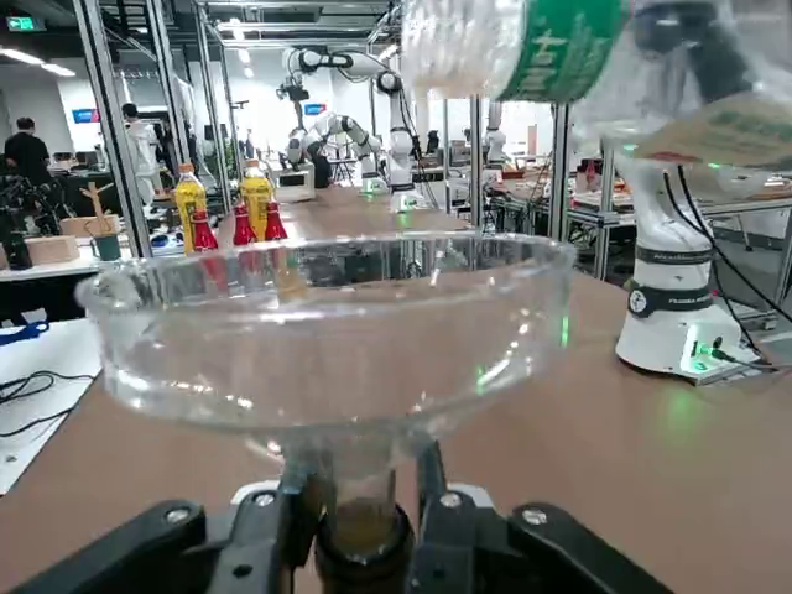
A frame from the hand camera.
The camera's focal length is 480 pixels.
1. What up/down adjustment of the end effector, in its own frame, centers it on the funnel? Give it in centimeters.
Up 4.9 cm
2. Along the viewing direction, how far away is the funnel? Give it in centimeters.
9.1 cm
